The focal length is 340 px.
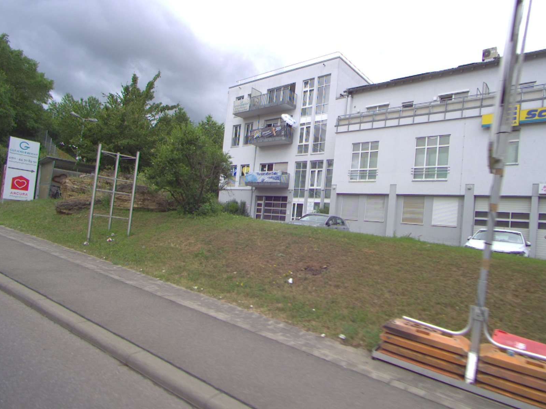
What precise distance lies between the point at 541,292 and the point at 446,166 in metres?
18.8

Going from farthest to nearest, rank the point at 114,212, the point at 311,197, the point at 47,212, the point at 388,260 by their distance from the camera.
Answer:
1. the point at 311,197
2. the point at 47,212
3. the point at 114,212
4. the point at 388,260

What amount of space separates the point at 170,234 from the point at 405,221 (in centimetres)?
1907

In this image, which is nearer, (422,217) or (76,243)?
(76,243)

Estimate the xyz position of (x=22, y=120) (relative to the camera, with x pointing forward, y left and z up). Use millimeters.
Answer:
(35935, 25270, 8110)

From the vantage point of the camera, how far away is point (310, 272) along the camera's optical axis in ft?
20.1

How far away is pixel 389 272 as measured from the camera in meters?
5.81

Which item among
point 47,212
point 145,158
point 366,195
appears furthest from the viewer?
point 366,195

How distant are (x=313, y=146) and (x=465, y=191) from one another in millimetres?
14537

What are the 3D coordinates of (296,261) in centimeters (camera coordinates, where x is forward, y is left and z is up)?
(659, -46, -109)

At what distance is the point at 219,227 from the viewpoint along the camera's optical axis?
29.1 feet

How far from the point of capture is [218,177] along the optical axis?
34.0 feet

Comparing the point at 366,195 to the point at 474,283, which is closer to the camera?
the point at 474,283

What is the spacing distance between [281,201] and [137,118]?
18.6 m

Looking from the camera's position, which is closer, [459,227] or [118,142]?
[118,142]

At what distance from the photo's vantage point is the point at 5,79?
33.0 meters

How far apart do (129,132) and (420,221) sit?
61.0ft

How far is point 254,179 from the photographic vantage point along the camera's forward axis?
33.9m

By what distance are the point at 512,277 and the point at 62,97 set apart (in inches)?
2538

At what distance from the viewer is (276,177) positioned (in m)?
32.0

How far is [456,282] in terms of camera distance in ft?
17.6

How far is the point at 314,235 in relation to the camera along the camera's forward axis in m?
7.92

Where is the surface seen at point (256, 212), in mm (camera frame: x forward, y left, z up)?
(35989, 1667, -829)
